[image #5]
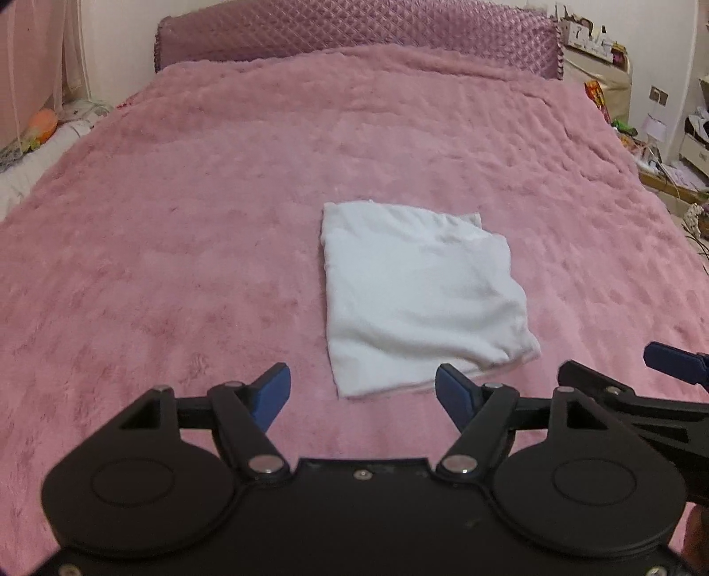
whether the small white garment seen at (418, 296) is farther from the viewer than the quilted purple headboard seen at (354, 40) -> no
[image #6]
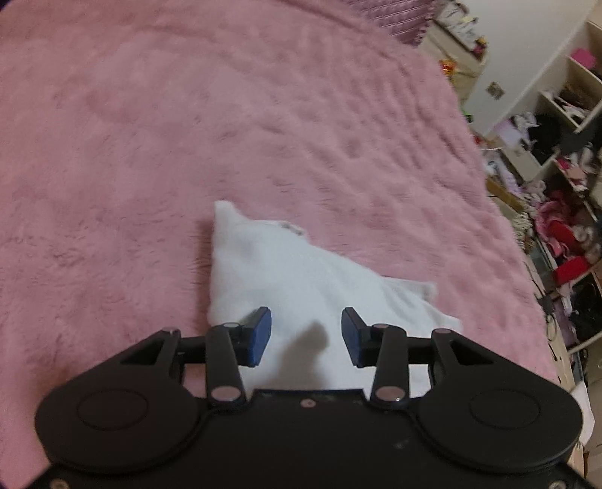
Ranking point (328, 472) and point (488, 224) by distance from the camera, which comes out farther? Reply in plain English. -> Given point (328, 472) and point (488, 224), the farther one from the lens is point (488, 224).
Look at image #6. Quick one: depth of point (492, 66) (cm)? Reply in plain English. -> Looking through the camera, point (492, 66) is about 127.9 centimeters away.
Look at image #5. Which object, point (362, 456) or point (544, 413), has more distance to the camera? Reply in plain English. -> In terms of distance to the camera, between point (362, 456) and point (544, 413) the larger belongs to point (362, 456).
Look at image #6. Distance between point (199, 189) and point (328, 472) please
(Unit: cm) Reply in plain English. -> The estimated distance from point (328, 472) to point (199, 189) is 25.8 centimeters.
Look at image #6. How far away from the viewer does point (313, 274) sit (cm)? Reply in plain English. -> The depth of point (313, 274) is 21.7 centimeters.
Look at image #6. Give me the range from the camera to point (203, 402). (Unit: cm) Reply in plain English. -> Looking through the camera, point (203, 402) is about 6.0 centimeters away.
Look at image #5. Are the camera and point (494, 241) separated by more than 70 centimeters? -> no
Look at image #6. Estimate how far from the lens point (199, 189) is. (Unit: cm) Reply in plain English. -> Relative to the camera, point (199, 189) sits at a depth of 25.3 centimeters.
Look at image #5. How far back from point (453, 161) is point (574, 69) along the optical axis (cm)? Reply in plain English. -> Point (574, 69) is more remote from the camera than point (453, 161) by 41.0 centimeters.
